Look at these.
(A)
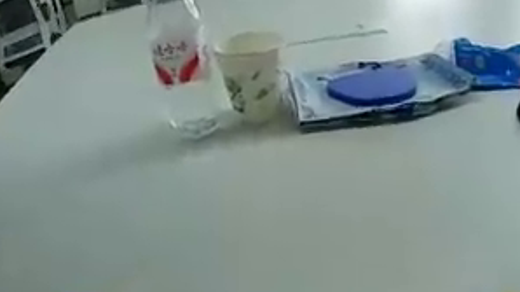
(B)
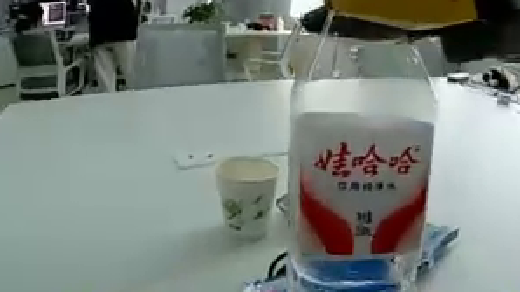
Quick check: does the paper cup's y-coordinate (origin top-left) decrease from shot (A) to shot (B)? no
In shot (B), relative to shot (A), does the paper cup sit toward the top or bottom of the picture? bottom
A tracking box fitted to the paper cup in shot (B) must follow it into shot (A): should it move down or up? up
